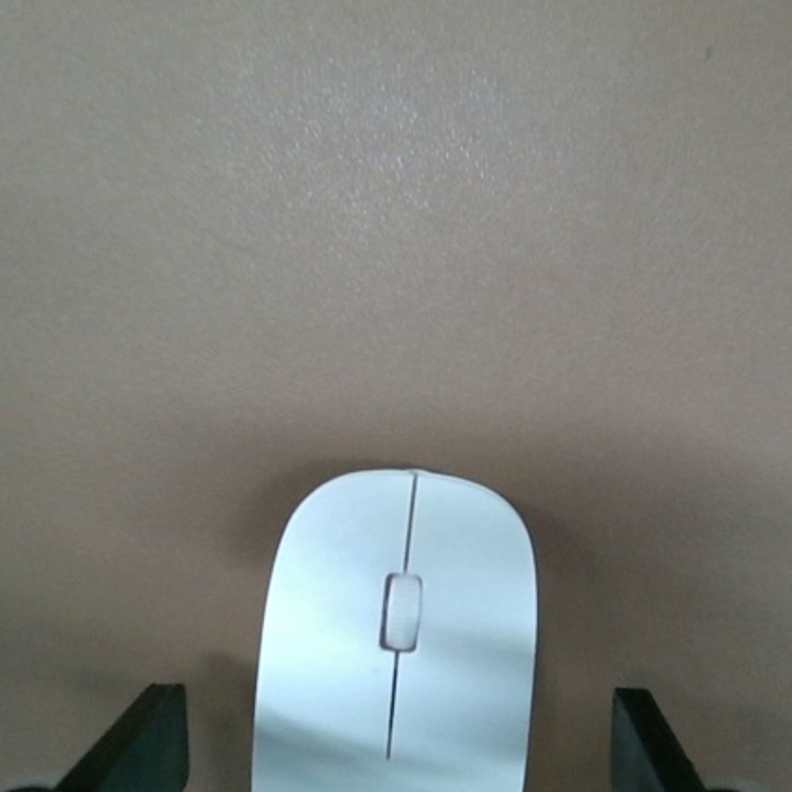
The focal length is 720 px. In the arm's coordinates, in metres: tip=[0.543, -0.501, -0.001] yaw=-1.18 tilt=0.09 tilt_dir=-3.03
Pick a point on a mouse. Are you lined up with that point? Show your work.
Mouse: pixel (398, 675)
Spot straight below the gripper: (401, 704)
Gap right in the image ≈ 0.001 m
Gap up in the image ≈ 0.014 m
Image right, in the arm's axes = (cos(yaw), sin(yaw)) = (cos(-1.18), sin(-1.18)) = (0.381, -0.925)
Image up, in the arm's axes = (-sin(yaw), cos(yaw)) = (0.925, 0.381)
Move = gap right × image right + gap up × image up = 0.001 × (0.381, -0.925) + 0.014 × (0.925, 0.381) = (0.013, 0.004) m
Target = tip + move = (0.543, -0.501) + (0.013, 0.004) = (0.556, -0.497) m
Distance to move = √(0.013² + 0.004²) = 0.014 m
Lined up (within 0.02 m)? 0.014 < 0.02, so yes
